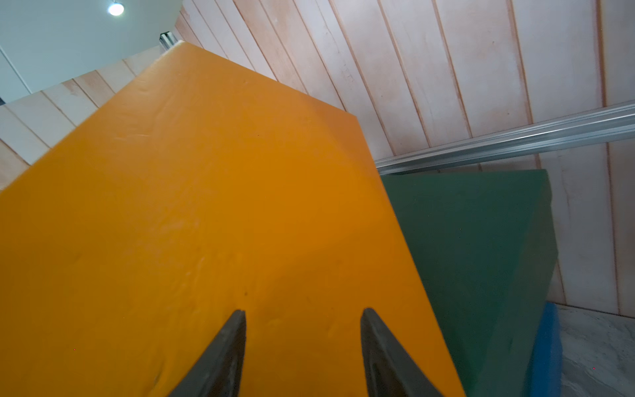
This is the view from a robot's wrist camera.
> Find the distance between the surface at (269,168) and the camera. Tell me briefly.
The estimated depth of the surface at (269,168) from the camera is 15.5cm.
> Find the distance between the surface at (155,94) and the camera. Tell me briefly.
The estimated depth of the surface at (155,94) from the camera is 14.5cm.
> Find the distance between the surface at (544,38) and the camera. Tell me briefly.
The estimated depth of the surface at (544,38) from the camera is 28.9cm.
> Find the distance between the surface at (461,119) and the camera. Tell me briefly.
The estimated depth of the surface at (461,119) from the camera is 39.7cm.
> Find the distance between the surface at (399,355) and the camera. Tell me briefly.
The estimated depth of the surface at (399,355) from the camera is 6.7cm.
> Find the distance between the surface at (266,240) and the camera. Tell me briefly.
The estimated depth of the surface at (266,240) from the camera is 12.4cm.
